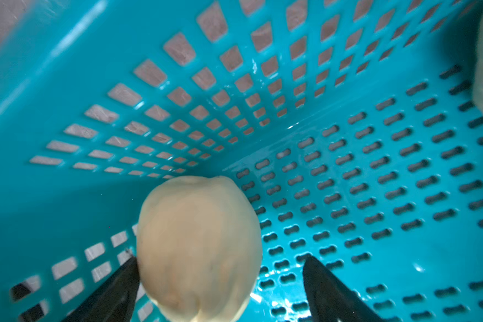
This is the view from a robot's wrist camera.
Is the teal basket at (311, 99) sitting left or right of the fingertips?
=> Right
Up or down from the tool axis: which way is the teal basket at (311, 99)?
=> Up
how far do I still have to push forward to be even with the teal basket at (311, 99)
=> About 1.7 in
